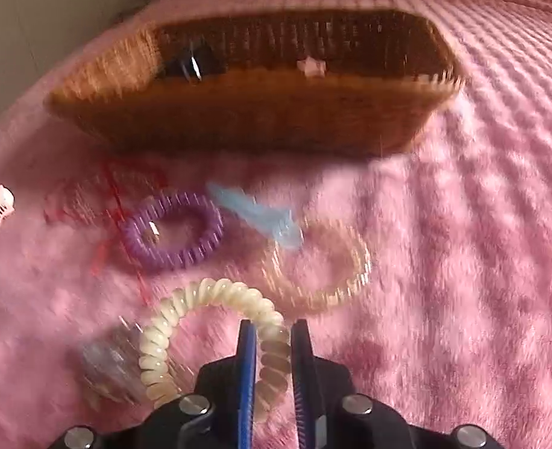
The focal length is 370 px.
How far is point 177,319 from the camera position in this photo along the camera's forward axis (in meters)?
0.13

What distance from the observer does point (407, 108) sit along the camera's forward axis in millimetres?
181

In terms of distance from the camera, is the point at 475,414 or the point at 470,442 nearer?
the point at 470,442

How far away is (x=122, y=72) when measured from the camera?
1.012ft

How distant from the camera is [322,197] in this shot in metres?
0.21

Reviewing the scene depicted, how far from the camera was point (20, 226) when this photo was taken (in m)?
0.23

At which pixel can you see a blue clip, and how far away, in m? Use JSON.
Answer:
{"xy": [258, 215], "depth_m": 0.194}

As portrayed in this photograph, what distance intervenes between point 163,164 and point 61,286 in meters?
0.11

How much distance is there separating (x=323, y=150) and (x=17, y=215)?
0.755 feet

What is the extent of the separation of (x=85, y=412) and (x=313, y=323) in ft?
0.35

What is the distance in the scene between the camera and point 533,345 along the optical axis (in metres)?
0.13

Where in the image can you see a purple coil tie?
(175, 239)

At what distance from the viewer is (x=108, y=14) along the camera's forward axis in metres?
1.45

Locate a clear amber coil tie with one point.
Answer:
(319, 269)

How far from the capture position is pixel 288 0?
60.7cm

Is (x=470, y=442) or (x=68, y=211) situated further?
(x=68, y=211)

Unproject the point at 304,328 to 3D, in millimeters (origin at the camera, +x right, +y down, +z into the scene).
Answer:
(9, 32, 113)

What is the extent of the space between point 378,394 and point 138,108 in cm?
20.6

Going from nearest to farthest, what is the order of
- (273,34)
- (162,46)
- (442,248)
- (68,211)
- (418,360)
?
(418,360)
(442,248)
(68,211)
(273,34)
(162,46)

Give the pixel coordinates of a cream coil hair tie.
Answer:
(210, 335)

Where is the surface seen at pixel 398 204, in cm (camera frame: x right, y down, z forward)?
(6.7, -1.1, 19.7)
